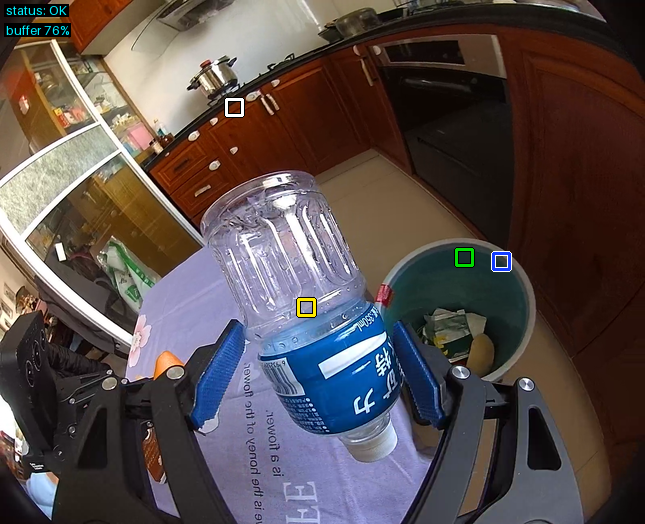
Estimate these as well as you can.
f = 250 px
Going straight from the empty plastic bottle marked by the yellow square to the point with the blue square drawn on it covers 343 millimetres.
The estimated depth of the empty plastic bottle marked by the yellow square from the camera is 92 millimetres.
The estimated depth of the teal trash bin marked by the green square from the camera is 352 millimetres.
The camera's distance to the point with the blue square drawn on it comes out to 296 millimetres.
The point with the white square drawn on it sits 1110 millimetres from the camera.
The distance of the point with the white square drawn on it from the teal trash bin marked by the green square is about 1314 millimetres.
